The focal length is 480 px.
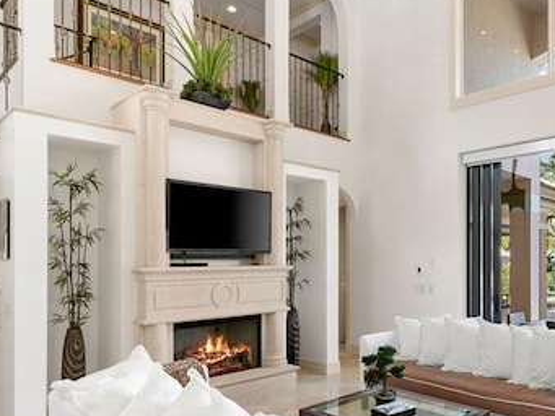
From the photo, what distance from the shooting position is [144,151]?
4.60 metres

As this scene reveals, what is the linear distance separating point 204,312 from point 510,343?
285cm

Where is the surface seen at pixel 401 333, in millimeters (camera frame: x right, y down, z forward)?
(1187, 1207, 4332)

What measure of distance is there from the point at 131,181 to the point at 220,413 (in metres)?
3.25

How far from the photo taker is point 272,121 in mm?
5498

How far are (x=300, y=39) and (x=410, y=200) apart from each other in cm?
448

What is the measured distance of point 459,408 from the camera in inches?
116

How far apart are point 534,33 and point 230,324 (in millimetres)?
4860

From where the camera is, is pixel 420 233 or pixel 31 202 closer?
pixel 31 202

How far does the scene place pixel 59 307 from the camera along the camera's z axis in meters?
4.70

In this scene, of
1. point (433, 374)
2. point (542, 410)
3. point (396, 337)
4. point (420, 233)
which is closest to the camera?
point (542, 410)

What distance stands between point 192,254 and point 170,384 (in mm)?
2950

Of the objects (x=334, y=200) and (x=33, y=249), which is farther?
(x=334, y=200)

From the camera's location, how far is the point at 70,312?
4.55 m

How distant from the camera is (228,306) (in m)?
4.96

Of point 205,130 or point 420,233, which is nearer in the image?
point 205,130

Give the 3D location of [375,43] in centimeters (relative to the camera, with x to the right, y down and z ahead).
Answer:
(148, -241, 717)

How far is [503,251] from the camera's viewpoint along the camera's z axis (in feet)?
19.8

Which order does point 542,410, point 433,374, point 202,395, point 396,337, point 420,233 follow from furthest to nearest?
point 420,233
point 396,337
point 433,374
point 542,410
point 202,395

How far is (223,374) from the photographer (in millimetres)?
4953

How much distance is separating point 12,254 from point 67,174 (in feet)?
3.20

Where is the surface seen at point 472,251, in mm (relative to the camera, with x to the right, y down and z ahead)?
(2490, 546, 5729)

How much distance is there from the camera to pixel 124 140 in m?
4.62
